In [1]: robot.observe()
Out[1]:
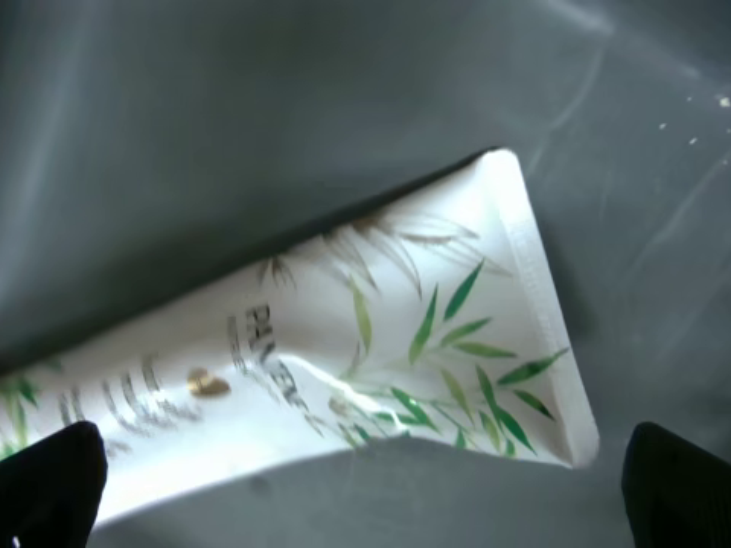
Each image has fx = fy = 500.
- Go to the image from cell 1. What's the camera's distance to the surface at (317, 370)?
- 0.112 m
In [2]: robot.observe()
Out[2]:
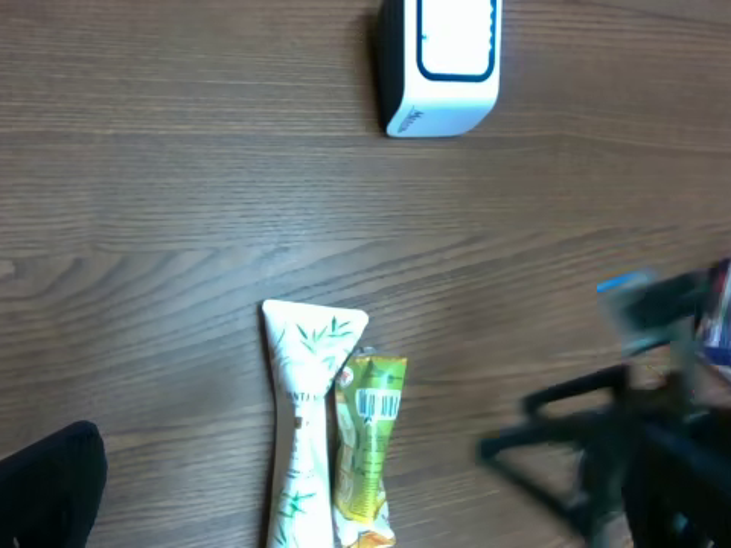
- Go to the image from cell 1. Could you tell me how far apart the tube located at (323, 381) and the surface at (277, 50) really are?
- 0.083 m
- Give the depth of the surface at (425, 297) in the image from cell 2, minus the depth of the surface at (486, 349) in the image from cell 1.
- 0.312 m
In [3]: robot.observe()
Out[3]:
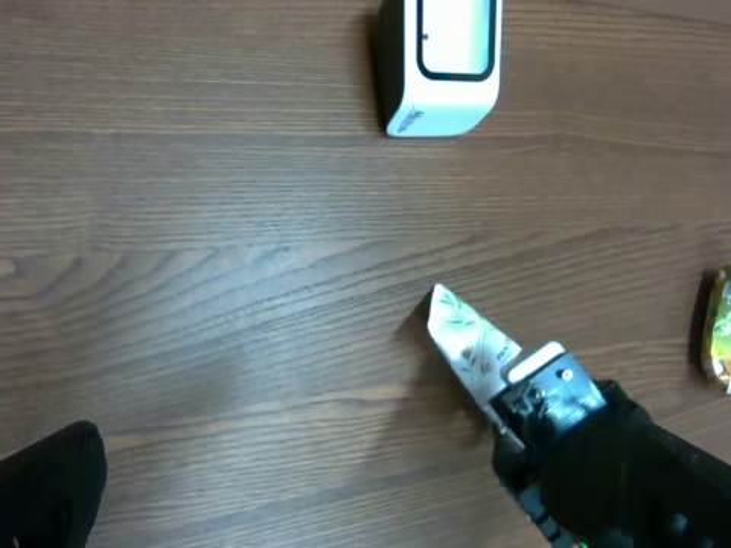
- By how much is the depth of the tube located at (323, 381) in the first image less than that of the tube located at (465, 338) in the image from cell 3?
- 0.264 m
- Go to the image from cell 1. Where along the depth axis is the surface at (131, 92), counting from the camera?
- 0.133 m
